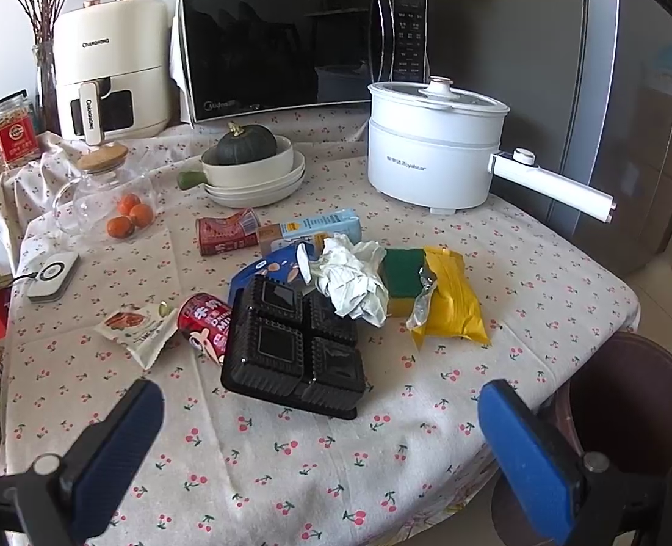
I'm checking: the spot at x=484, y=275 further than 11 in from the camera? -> Yes
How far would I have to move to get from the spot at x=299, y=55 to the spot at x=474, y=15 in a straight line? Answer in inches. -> approx 17.4 in
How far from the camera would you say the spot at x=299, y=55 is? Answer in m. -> 0.571 m, roughly.
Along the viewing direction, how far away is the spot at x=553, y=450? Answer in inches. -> Depth: 2.9 in.
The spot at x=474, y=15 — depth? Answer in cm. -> Depth: 66.4 cm.
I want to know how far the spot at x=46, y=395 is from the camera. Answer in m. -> It's 0.276 m away.
